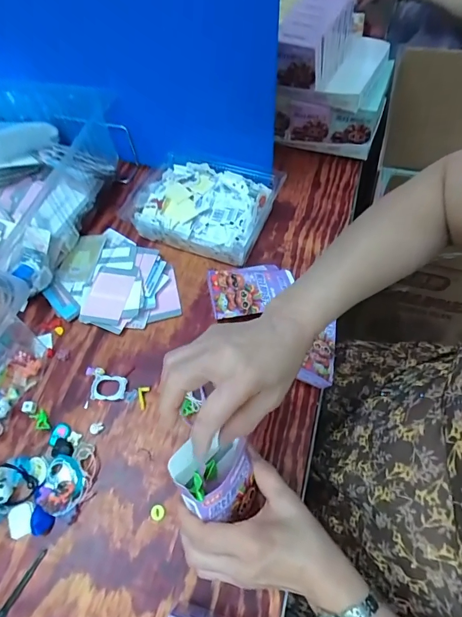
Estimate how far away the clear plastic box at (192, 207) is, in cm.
61.2
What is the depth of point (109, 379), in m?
0.492
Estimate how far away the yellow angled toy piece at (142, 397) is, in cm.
48.8
